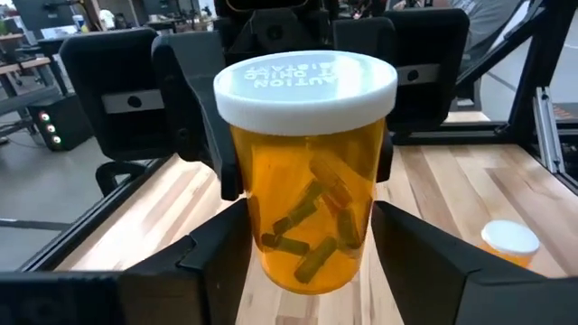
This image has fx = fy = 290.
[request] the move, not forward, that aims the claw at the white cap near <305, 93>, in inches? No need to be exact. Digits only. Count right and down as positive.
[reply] (+0, -2)
